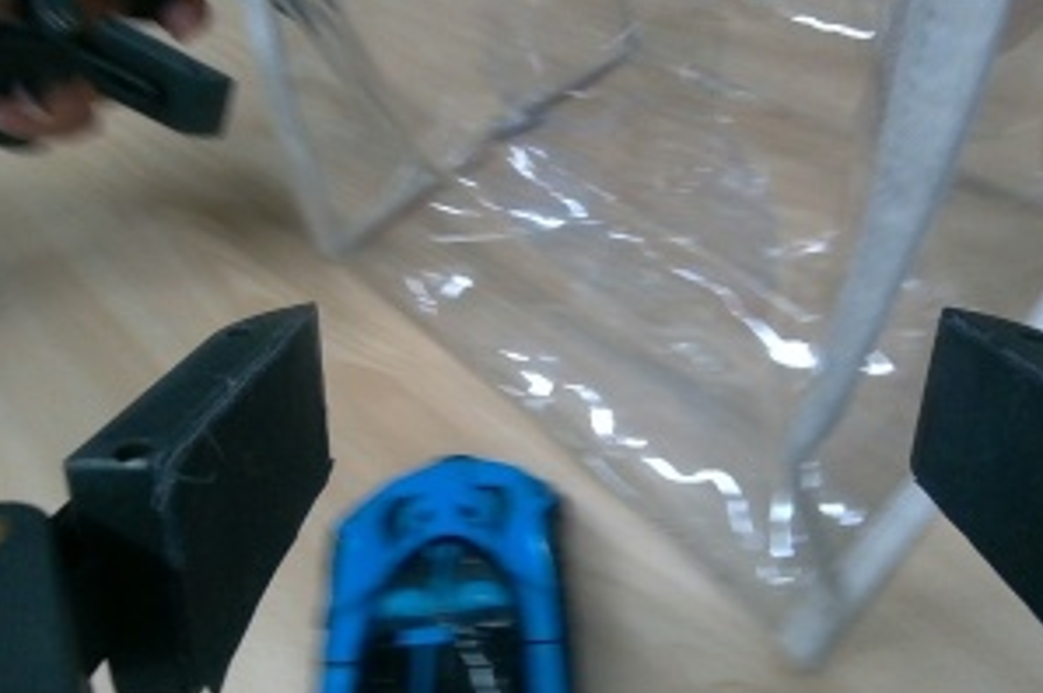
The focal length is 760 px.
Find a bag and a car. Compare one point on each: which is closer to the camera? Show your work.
Bag: pixel (715, 194), depth ≈ 32.2 cm
Car: pixel (453, 614), depth ≈ 19.6 cm
Depths: 19.6 < 32.2
Closer: car
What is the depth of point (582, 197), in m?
0.33
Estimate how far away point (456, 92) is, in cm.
40.9
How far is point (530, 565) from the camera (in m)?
0.20
